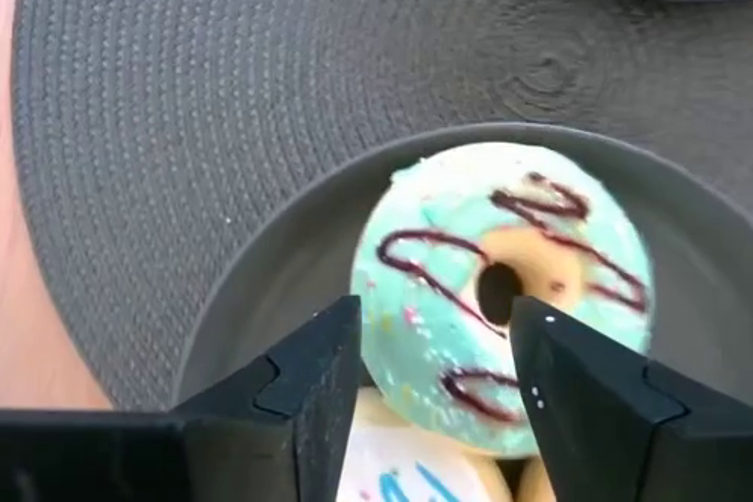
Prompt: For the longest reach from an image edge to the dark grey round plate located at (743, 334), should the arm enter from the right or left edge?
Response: Left.

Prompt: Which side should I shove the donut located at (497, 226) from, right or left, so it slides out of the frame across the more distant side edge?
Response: Right.

